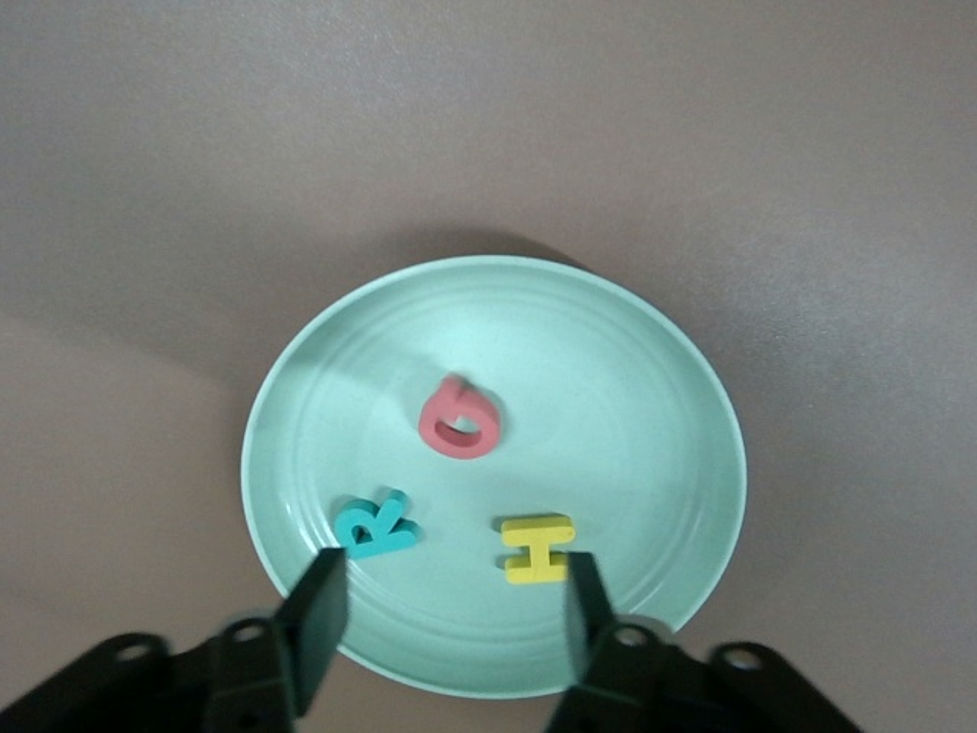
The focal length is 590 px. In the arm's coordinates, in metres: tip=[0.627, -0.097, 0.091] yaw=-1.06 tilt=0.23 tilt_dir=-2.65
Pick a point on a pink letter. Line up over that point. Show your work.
Pink letter: at (461, 419)
Going straight down, the gripper lands at: (468, 457)
Offset right in the picture: about -0.001 m
Offset up in the picture: about 0.016 m
Picture right, in the arm's axes = (cos(yaw), sin(yaw)) = (cos(-1.06), sin(-1.06)) = (0.489, -0.872)
Picture up, in the arm's axes = (-sin(yaw), cos(yaw)) = (0.872, 0.489)
Move = offset right * picture right + offset up * picture up = -0.001 * (0.489, -0.872) + 0.016 * (0.872, 0.489) = (0.013, 0.009) m
Goal = tip + move = (0.627, -0.097) + (0.013, 0.009) = (0.640, -0.088) m
Length of the move = sqrt(0.013^2 + 0.009^2) = 0.016 m
Already lined up (within 0.02 m)? 0.016 < 0.02, so yes
